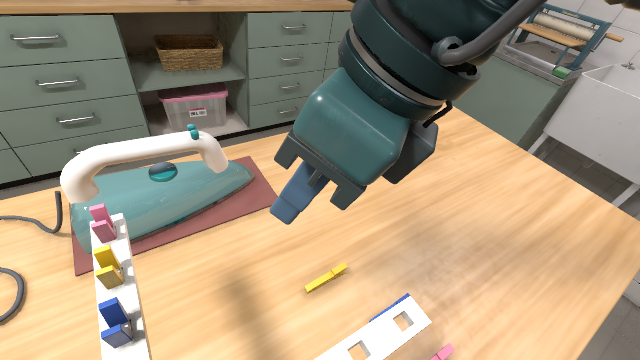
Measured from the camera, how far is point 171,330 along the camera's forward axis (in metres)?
0.375

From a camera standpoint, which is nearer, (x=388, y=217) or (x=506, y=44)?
(x=388, y=217)

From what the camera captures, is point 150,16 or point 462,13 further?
point 150,16

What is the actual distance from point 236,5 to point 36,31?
81.9cm

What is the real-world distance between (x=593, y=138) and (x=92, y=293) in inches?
81.57

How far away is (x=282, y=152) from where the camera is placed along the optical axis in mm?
145

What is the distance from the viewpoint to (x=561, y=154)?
2.123 metres

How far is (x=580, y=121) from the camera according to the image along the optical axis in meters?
1.518

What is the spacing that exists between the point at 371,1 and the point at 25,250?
56.8 cm

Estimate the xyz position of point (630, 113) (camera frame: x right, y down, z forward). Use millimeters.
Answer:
(1445, -309, 1352)

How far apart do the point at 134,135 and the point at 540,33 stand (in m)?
2.335

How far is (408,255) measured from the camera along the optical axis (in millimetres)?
512

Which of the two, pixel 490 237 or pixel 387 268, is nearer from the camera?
pixel 387 268

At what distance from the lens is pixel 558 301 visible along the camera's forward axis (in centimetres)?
48.8

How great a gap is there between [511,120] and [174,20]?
2191 millimetres

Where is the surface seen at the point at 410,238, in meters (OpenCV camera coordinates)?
(0.168, 0.109, 0.540)

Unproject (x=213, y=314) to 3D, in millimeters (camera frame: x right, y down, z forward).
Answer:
(-145, 183, 396)

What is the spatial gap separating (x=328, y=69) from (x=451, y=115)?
132.1 centimetres

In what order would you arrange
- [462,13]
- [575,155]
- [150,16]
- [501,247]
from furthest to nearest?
[575,155]
[150,16]
[501,247]
[462,13]

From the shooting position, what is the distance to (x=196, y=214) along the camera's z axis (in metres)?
0.496

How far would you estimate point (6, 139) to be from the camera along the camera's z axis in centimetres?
130.9

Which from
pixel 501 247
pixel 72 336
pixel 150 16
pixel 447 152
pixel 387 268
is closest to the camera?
pixel 72 336

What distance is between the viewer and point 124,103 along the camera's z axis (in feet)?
4.850
